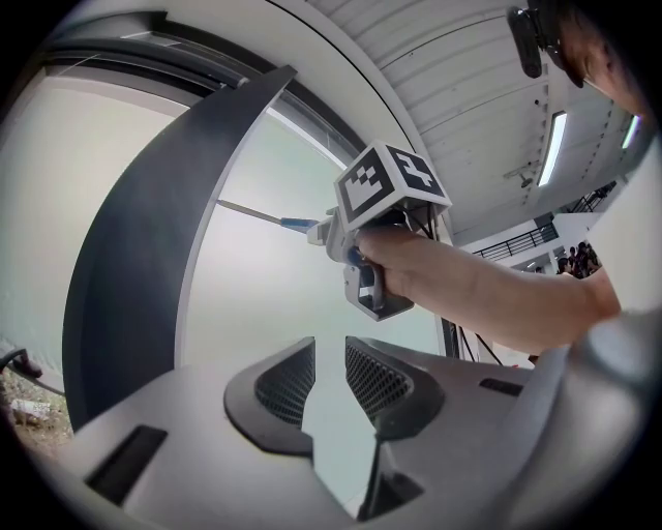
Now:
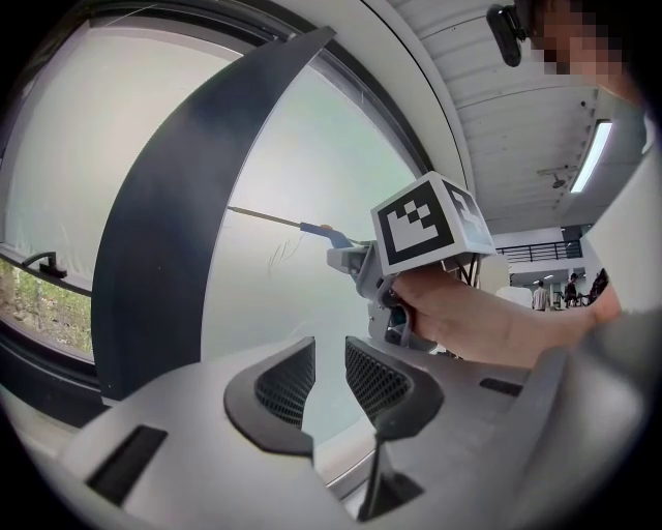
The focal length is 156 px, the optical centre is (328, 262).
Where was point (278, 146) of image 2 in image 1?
[232, 237]
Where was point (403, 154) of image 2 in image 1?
hidden
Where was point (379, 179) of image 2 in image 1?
hidden
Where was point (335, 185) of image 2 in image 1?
[308, 265]
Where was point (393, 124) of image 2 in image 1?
hidden
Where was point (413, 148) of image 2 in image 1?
hidden
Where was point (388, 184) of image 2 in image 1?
hidden
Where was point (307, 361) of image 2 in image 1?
on the gripper
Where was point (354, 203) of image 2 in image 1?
[332, 277]
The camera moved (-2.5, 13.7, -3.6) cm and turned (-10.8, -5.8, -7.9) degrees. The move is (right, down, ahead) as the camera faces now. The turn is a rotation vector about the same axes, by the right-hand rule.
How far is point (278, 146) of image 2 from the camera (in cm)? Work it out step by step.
Same point in image 1: (232, 237)
Lens distortion: too large to triangulate
Estimated depth ≈ 28.2 cm
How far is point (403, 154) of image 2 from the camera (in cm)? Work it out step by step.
Same point in image 1: hidden, so can't triangulate
Estimated depth ≈ 120.3 cm
